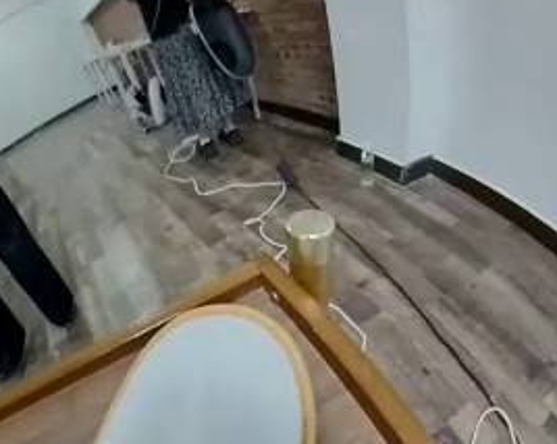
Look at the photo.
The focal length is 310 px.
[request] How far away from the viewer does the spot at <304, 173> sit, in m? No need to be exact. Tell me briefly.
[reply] The spot at <304, 173> lies at roughly 1.72 metres from the camera.
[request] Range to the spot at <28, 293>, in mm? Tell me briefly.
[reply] The camera is separated from the spot at <28, 293> by 913 millimetres.
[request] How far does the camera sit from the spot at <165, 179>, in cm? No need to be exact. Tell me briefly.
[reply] The spot at <165, 179> appears at a camera distance of 194 centimetres.
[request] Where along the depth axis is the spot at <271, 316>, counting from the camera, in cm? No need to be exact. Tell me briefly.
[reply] Measured from the camera, the spot at <271, 316> is 18 centimetres away.
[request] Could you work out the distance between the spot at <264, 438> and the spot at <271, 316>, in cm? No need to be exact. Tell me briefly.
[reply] distance from the spot at <264, 438> to the spot at <271, 316> is roughly 7 centimetres
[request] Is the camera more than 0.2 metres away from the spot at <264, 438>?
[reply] No.
